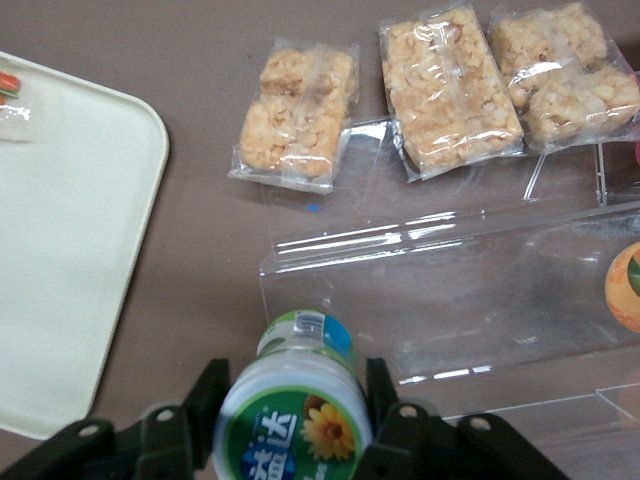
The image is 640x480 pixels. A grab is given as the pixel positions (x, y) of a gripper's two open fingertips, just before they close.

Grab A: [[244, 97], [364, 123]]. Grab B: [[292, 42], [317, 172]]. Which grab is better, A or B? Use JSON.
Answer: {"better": "A", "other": "finger_hits_object"}

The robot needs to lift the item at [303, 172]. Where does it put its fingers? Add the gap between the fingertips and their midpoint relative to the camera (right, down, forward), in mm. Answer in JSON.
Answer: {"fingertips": [[241, 94], [369, 122]], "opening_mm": 89, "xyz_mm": [-13, -90, 261]}

